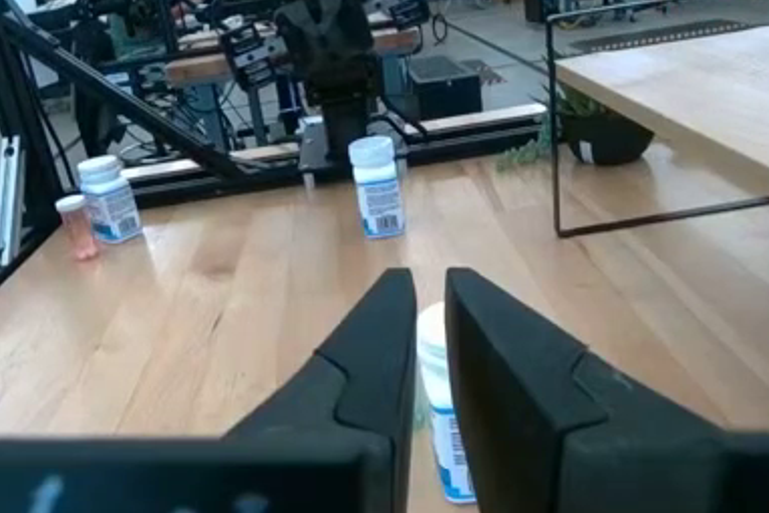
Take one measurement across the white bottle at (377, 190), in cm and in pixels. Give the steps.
True span: about 8.9 cm
Edges: (369, 136), (385, 236)
Span in pixels = sqrt((385 - 369)^2 + (236 - 136)^2) = 101 px
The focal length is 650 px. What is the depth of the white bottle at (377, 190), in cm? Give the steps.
Distance from the camera = focal length * true span / span in pixels = 650 * 8.9 / 101 = 57.3 cm
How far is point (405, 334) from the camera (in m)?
0.077
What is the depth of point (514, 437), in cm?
7.0
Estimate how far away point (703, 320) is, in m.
0.390
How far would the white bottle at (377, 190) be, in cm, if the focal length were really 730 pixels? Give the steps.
Distance from the camera = focal length * true span / span in pixels = 730 * 8.9 / 101 = 64.3 cm
